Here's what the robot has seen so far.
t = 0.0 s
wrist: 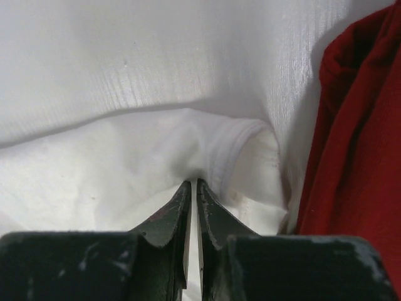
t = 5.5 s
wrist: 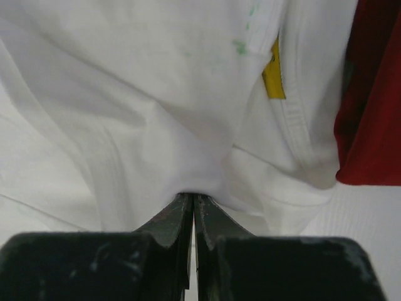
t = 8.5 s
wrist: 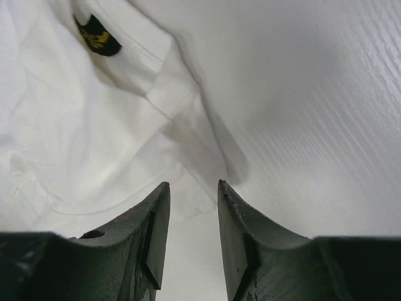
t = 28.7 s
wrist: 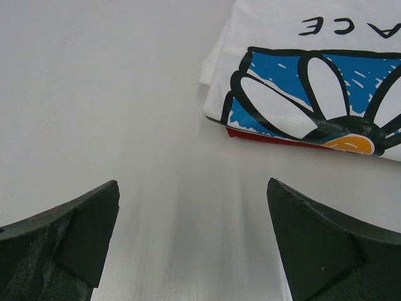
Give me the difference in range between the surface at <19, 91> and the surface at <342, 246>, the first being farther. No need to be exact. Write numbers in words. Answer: two hundred forty-one millimetres
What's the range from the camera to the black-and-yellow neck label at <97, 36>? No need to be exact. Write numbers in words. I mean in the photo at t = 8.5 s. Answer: one hundred ninety-five millimetres
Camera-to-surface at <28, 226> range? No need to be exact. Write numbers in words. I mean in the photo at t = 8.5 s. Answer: three hundred eighty-eight millimetres
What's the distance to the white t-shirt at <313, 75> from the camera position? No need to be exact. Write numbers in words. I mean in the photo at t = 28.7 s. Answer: one hundred ninety-seven millimetres
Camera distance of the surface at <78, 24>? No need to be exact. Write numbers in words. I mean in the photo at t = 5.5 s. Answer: one hundred twenty-four millimetres
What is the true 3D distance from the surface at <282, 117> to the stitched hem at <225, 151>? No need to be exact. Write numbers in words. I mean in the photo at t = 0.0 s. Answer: thirty-two millimetres
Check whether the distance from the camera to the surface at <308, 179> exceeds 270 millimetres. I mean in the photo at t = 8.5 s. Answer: no
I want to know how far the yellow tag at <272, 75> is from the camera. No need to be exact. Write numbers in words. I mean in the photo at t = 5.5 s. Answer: one hundred twenty-five millimetres
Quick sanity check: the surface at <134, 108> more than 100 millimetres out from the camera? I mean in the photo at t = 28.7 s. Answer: yes
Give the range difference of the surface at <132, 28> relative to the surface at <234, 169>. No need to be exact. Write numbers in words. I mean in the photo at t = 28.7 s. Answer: one hundred five millimetres
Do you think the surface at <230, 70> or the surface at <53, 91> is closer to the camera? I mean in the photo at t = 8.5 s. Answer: the surface at <230, 70>
